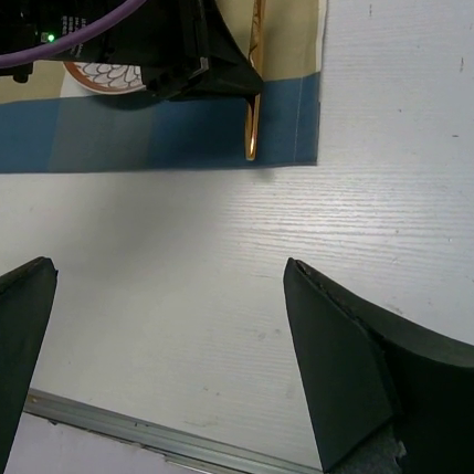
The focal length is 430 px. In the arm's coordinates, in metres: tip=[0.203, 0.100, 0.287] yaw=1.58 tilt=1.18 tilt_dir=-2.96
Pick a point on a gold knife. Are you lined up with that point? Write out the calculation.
Gold knife: pixel (256, 51)
Going straight down, the gripper lands at: (294, 310)
Gap right in the picture ≈ -0.019 m
Gap up in the picture ≈ 0.257 m
Picture right, in the arm's axes = (cos(yaw), sin(yaw)) = (cos(1.58), sin(1.58)) = (-0.009, 1.000)
Picture up, in the arm's axes = (-sin(yaw), cos(yaw)) = (-1.000, -0.009)
Move = gap right × picture right + gap up × picture up = -0.019 × (-0.009, 1.000) + 0.257 × (-1.000, -0.009) = (-0.257, -0.021) m
New position = tip + move = (0.203, 0.100) + (-0.257, -0.021) = (-0.054, 0.079) m
Length of the move = √((-0.257)² + (-0.021)²) = 0.258 m
Lined up (within 0.02 m)? 0.258 ≥ 0.02, so no
